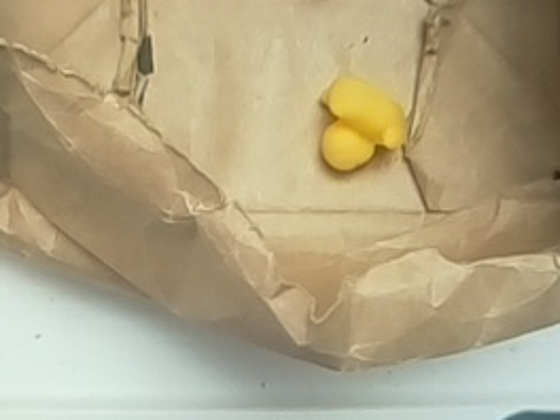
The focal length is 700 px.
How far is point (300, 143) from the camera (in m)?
0.258
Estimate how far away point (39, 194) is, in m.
0.188
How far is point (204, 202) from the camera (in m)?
0.133
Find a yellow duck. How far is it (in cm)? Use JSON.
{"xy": [372, 121], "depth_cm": 23.5}
